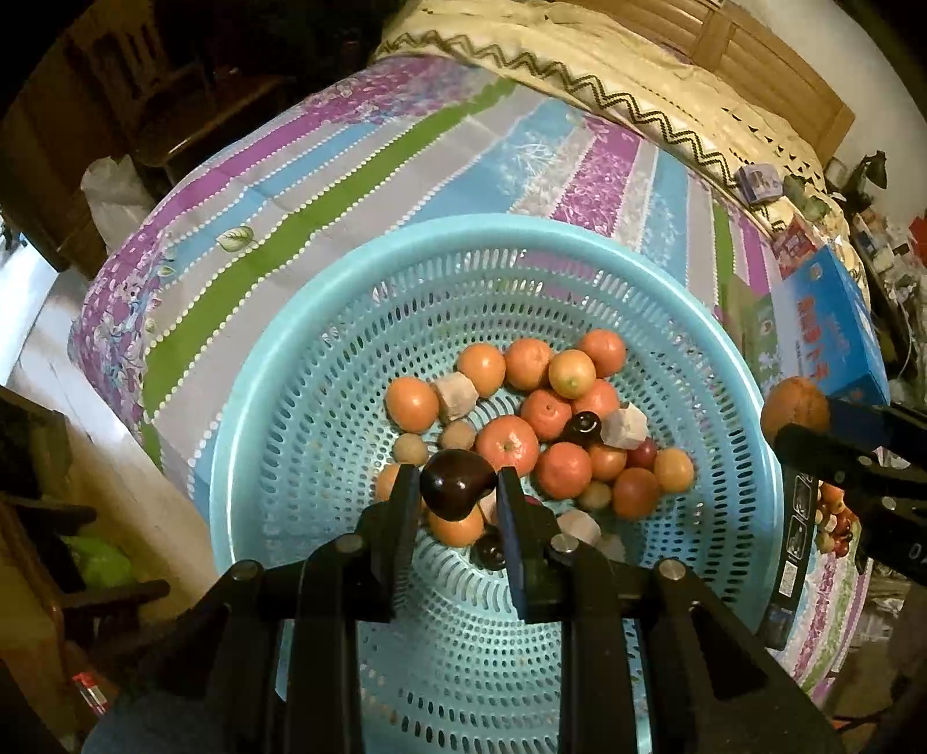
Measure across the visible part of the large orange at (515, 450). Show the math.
Real span: about 4.4 cm
Edge pixels: (488, 424), (533, 467)
Span in pixels = sqrt((533 - 488)^2 + (467 - 424)^2) = 62 px
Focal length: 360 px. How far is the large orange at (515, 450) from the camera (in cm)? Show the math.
Depth = focal length * real span / span in pixels = 360 * 4.4 / 62 = 25.5 cm
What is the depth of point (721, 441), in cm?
21.9
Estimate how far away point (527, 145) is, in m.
0.41
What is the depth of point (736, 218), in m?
0.47
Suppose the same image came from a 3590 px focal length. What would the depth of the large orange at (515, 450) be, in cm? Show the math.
Depth = focal length * real span / span in pixels = 3590 * 4.4 / 62 = 254.8 cm
